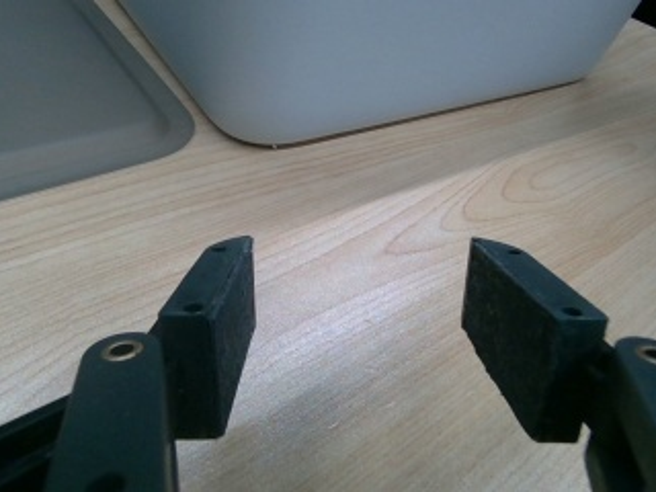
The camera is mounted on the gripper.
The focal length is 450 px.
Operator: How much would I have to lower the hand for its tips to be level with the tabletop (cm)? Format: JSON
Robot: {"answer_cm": 3.4}
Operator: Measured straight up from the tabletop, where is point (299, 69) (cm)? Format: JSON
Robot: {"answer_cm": 4.0}
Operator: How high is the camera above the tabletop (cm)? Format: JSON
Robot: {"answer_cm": 11.9}
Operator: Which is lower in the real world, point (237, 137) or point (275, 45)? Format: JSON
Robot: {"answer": "point (237, 137)"}
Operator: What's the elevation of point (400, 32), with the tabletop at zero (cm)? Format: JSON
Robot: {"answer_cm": 5.2}
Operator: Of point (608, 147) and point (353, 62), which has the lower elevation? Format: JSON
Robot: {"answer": "point (608, 147)"}
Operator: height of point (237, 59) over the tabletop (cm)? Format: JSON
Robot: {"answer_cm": 3.9}
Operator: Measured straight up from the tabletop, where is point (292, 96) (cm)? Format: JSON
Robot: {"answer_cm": 2.9}
